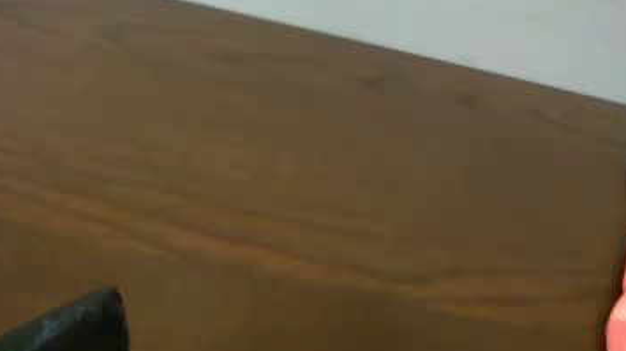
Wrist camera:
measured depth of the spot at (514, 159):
46.4 centimeters
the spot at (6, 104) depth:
42.0 centimeters
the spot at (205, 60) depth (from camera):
51.4 centimeters
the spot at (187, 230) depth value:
35.0 centimeters
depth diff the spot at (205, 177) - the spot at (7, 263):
7.4 centimeters
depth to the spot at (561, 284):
35.4 centimeters
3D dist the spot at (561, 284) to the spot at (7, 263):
31.2 centimeters
